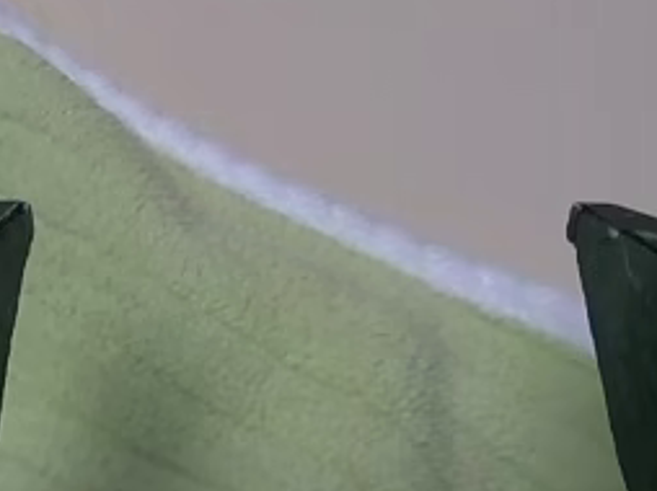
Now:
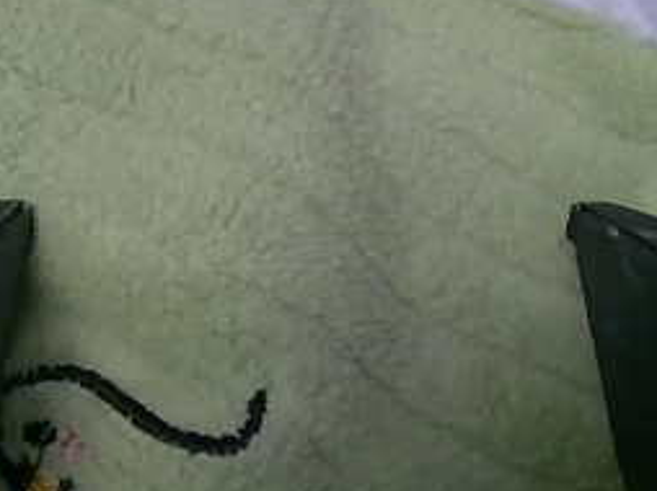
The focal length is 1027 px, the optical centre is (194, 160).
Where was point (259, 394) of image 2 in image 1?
out of view
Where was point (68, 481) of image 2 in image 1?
out of view
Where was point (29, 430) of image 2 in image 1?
out of view
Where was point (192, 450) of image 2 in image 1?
out of view
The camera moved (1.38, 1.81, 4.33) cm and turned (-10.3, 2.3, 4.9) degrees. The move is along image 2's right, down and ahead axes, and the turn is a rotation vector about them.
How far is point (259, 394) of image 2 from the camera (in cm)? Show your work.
Same point in image 1: out of view, so can't triangulate
Estimated depth ≈ 12.3 cm
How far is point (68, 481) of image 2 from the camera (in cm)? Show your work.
Same point in image 1: out of view, so can't triangulate
Estimated depth ≈ 12.1 cm
